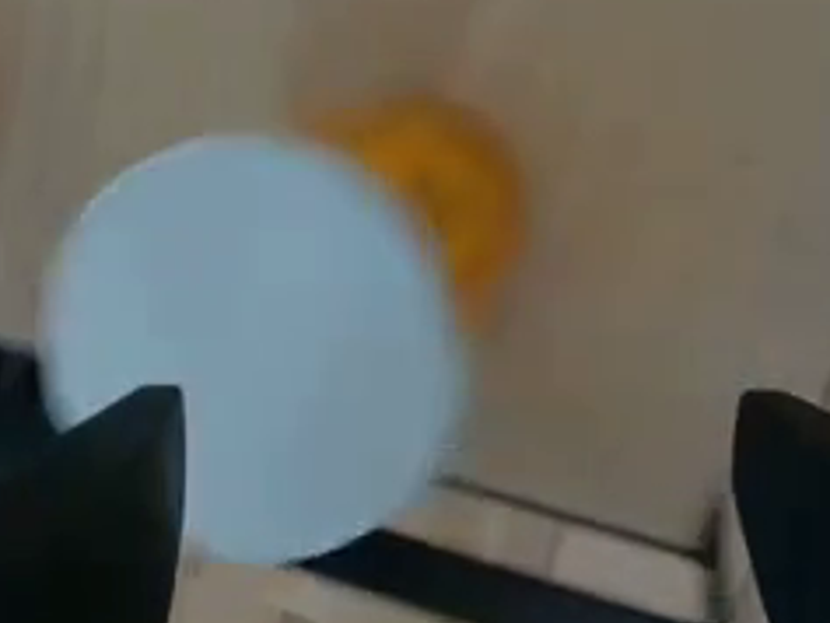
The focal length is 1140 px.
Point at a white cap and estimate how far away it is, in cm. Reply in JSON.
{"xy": [243, 288], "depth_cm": 11.6}
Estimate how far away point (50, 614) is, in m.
0.071
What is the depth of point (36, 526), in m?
0.074
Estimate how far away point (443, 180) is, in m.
0.157
